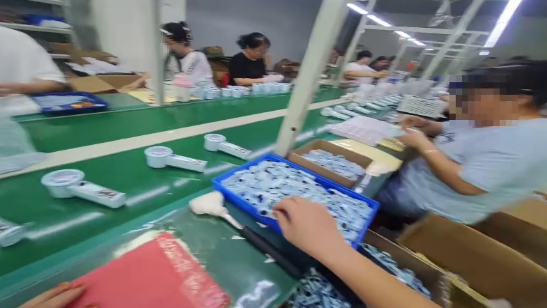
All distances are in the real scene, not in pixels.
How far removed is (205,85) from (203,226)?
1070 millimetres

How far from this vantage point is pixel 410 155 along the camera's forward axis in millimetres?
1162

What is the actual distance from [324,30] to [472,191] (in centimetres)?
83.6

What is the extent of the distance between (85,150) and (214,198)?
41.4 centimetres

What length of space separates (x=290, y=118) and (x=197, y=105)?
81.2 centimetres

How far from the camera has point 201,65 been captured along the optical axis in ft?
5.176

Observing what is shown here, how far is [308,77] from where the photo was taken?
51.3 centimetres

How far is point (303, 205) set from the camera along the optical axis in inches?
14.96

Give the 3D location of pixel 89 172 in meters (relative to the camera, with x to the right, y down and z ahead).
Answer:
(-0.470, 0.062, 0.524)

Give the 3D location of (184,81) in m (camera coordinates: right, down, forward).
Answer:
(-0.474, -0.514, 1.101)

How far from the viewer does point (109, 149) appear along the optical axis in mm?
579

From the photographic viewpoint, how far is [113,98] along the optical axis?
0.961 m

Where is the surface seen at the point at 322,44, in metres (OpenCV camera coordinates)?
(0.103, -0.310, 0.463)

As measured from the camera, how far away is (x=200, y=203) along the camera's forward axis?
0.450m

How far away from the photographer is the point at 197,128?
759 mm

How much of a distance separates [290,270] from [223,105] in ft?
4.149

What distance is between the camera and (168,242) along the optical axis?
1.267 ft

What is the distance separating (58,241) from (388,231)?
1290mm

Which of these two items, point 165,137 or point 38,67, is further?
point 38,67
